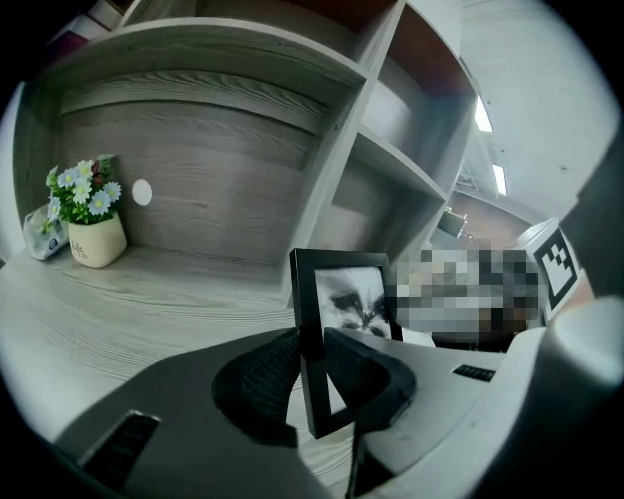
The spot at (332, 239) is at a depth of 36 centimeters.
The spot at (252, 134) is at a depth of 21 centimeters.
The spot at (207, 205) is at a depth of 24 centimeters.
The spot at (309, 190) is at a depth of 22 centimeters.
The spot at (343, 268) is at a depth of 13 centimeters.
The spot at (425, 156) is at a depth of 28 centimeters.
